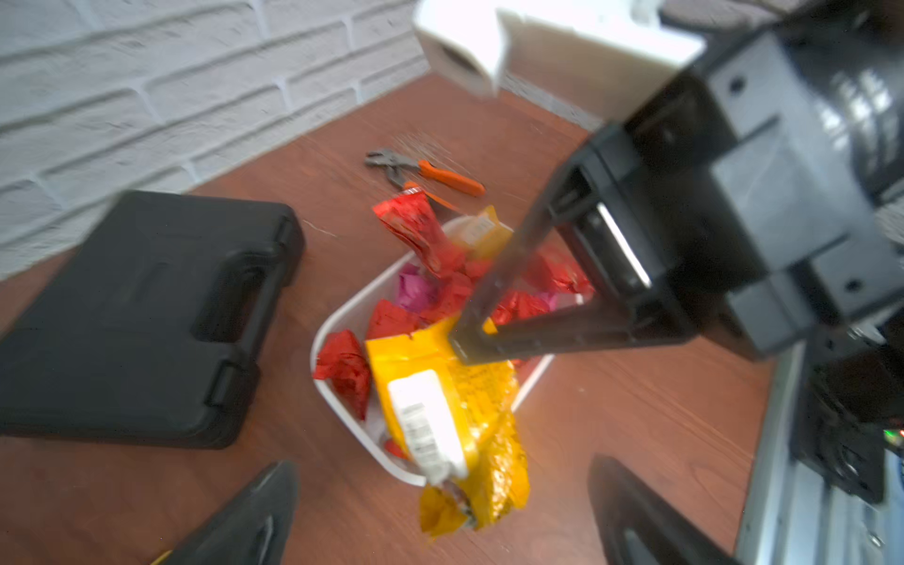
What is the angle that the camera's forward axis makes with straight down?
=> around 36 degrees
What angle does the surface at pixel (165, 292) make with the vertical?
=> around 89 degrees
